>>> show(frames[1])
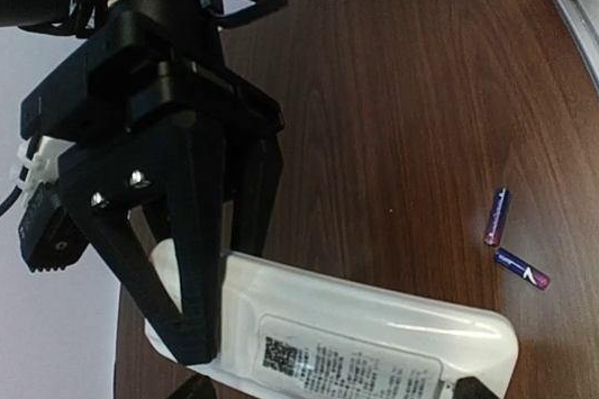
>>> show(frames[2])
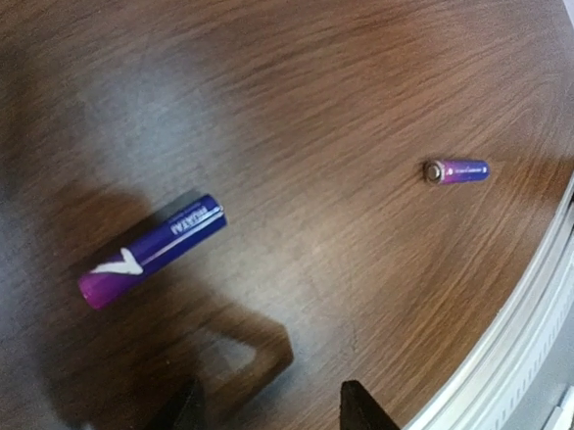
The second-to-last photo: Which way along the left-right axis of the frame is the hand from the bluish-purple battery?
left
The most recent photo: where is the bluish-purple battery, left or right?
left
